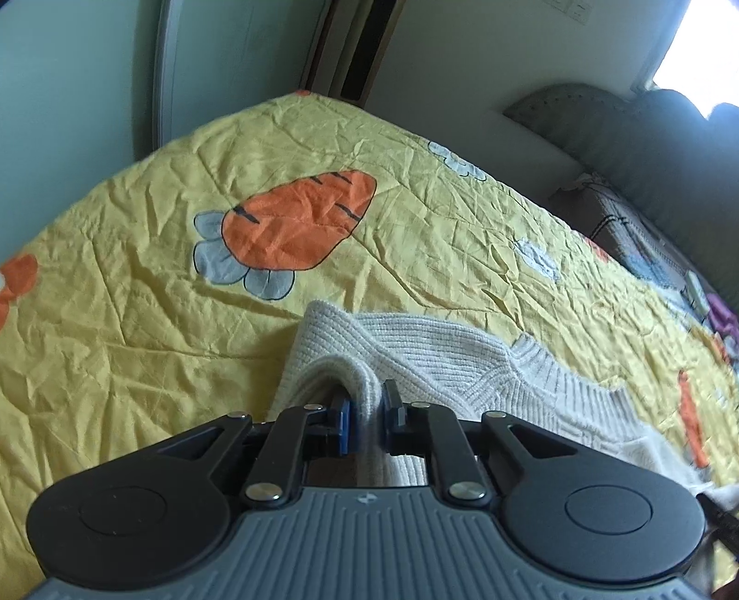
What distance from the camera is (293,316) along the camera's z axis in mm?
218

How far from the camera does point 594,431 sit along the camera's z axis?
0.235 metres

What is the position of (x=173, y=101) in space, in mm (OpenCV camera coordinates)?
(-424, -436, 576)

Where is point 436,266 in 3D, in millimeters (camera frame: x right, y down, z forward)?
(59, -30, 303)

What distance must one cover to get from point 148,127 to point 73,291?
2.063 ft

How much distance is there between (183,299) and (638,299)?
0.648 metres

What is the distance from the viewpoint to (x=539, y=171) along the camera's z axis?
1.155 metres

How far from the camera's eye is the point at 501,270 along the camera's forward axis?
34.3 centimetres

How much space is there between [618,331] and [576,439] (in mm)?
222

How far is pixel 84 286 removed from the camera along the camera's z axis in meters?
0.169

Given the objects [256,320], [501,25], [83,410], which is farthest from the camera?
[501,25]

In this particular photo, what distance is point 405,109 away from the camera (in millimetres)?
1135

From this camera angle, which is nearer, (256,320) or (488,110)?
(256,320)

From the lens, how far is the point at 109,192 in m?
0.224

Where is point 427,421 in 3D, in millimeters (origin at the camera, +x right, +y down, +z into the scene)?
(16, 34, 92)

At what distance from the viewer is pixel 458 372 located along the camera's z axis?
0.742 feet

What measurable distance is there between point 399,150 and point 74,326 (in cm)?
43.0

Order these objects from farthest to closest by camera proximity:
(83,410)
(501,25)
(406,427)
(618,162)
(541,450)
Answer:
(618,162) > (501,25) > (83,410) > (406,427) > (541,450)

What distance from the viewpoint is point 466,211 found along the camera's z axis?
403 millimetres

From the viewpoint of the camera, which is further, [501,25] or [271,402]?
[501,25]

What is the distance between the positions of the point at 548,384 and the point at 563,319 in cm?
11.0

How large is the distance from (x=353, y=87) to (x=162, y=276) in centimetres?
102.9

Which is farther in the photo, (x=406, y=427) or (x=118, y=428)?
(x=118, y=428)
